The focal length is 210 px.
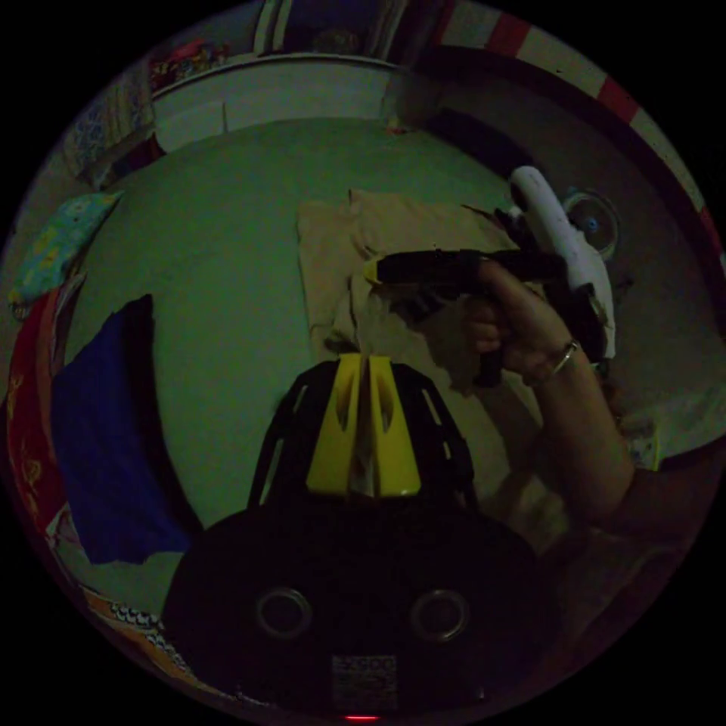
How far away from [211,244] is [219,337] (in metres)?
0.192

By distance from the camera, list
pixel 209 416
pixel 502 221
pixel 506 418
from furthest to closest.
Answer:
1. pixel 502 221
2. pixel 506 418
3. pixel 209 416

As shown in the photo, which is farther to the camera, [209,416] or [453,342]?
[453,342]

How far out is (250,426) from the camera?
210 millimetres

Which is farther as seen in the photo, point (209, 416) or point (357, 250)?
point (357, 250)

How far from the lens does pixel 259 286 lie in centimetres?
25.8

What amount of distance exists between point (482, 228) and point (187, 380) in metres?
0.675

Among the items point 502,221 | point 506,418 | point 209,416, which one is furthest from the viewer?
point 502,221

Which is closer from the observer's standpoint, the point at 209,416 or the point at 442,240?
the point at 209,416

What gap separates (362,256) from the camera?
309mm

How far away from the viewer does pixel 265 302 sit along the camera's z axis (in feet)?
0.832

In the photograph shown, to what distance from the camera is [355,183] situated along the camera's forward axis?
0.386 m

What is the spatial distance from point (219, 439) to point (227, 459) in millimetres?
24

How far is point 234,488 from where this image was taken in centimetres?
18.7

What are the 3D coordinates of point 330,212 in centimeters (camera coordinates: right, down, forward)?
(-6.8, -29.1, 32.9)

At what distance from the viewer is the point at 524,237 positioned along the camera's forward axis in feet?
1.363

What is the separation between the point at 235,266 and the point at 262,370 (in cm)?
17.5

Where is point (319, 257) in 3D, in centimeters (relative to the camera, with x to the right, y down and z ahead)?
(-7.2, -16.9, 29.0)

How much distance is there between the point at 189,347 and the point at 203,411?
0.282ft

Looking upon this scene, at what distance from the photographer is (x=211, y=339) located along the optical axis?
22.5 cm

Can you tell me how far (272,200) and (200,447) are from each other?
44.6cm

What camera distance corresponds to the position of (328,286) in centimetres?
27.8

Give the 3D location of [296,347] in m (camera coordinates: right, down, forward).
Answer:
(-0.084, -0.027, 0.245)
